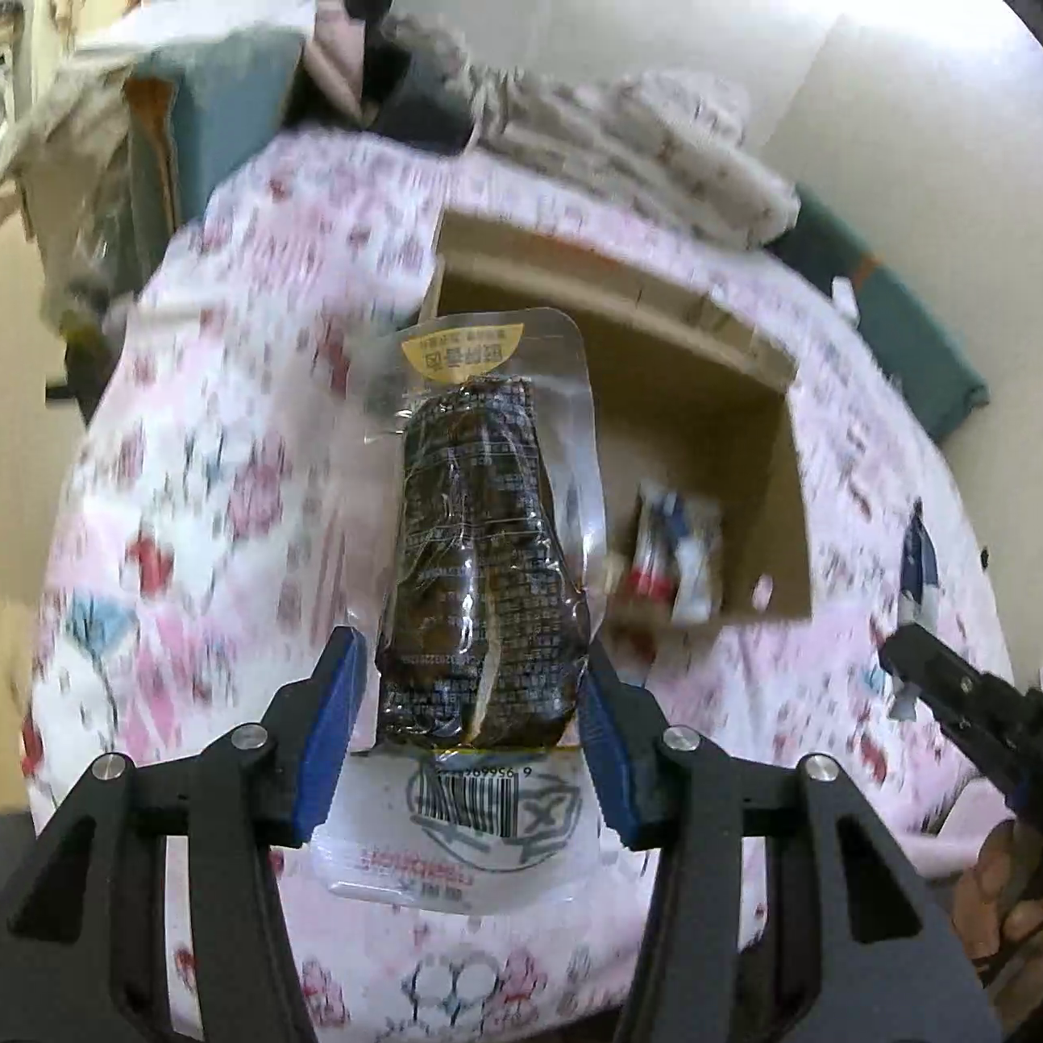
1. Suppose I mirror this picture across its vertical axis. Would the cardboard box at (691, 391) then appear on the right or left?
left
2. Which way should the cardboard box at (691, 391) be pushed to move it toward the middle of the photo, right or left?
left
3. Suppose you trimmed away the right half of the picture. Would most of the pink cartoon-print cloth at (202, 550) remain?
yes
